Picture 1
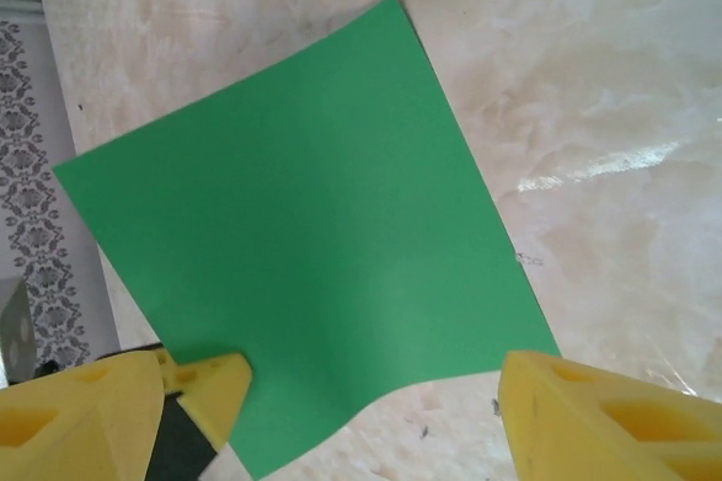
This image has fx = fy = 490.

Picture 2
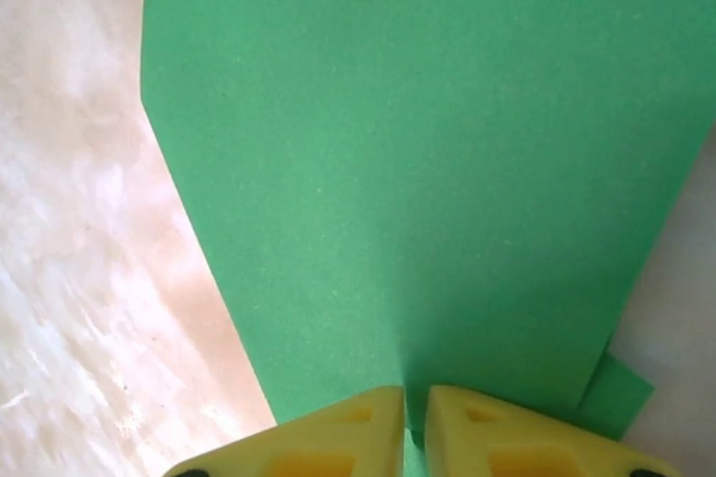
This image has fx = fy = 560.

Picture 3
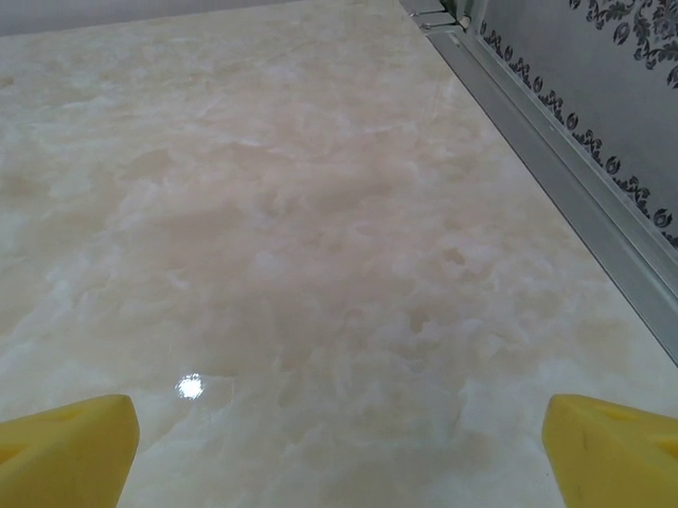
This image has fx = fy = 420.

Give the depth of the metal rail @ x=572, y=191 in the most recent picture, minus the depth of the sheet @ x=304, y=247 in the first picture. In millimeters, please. 45 millimeters
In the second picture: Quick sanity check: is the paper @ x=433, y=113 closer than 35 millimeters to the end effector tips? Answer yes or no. no
